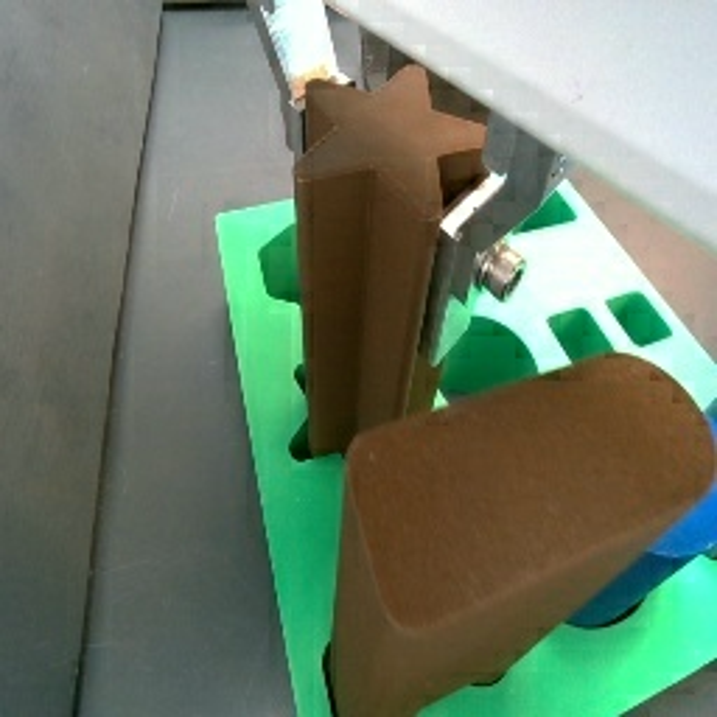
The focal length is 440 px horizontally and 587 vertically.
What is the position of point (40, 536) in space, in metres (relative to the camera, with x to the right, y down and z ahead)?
(-0.132, 0.056, 0.186)

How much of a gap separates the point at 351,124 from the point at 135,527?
0.577 ft

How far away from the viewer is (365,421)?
0.18 m

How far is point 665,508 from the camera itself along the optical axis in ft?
0.22

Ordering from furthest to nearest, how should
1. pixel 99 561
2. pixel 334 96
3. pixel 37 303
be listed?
pixel 37 303 → pixel 99 561 → pixel 334 96

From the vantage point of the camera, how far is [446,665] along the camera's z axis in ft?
0.28

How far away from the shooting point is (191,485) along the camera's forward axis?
22.6cm

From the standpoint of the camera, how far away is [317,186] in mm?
123

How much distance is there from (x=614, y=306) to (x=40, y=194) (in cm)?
33.5

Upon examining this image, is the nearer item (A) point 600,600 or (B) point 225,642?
(A) point 600,600

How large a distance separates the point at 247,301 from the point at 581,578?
0.595 feet

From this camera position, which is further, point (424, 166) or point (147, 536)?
point (147, 536)

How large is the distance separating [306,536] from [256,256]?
12.2cm

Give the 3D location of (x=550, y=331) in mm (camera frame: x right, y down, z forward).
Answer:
(103, -11, 224)

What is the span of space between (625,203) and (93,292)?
16.30 inches

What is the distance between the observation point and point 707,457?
71 millimetres

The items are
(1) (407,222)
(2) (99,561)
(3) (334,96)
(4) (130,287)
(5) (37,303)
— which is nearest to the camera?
(1) (407,222)

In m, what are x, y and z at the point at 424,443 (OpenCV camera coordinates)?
(0.012, 0.010, 0.069)

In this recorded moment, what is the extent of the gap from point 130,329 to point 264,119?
0.21 metres

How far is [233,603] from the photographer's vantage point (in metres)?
0.20

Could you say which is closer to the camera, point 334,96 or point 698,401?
point 334,96

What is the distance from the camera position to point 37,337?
0.721ft

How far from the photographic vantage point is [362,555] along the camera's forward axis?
6.3cm
